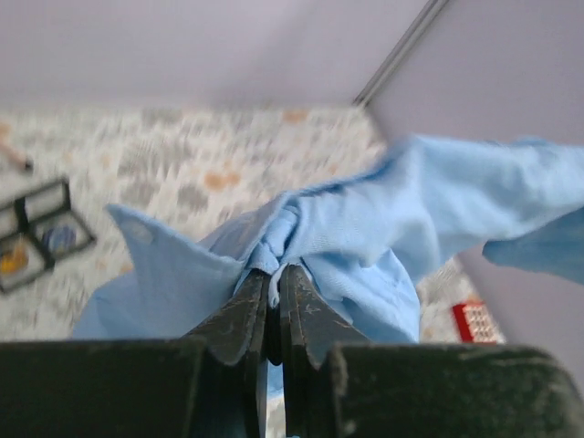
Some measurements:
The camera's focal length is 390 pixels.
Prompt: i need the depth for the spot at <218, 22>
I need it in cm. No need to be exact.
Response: 68 centimeters

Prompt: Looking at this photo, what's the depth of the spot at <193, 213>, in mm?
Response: 692 millimeters

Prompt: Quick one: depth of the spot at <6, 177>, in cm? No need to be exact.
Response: 59 centimeters

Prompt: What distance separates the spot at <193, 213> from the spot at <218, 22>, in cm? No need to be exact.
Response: 34 centimeters

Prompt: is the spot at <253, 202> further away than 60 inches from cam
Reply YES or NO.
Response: NO

